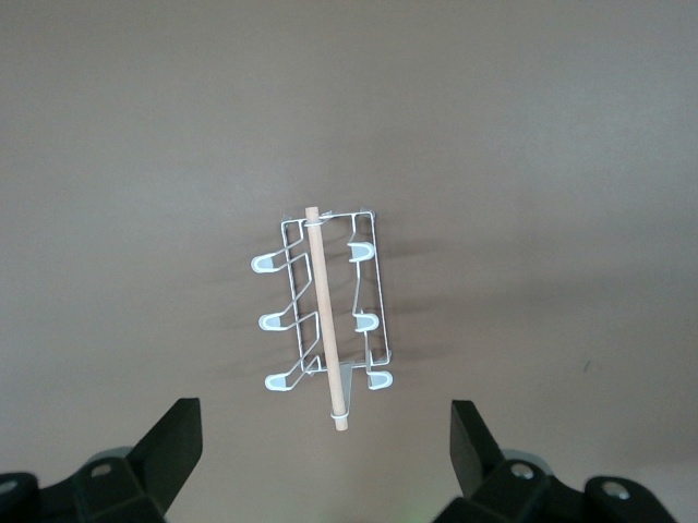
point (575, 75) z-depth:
0.58 m
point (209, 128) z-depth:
0.60 m
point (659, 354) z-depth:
0.63 m
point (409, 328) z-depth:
0.63 m
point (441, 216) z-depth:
0.61 m
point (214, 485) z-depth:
0.68 m
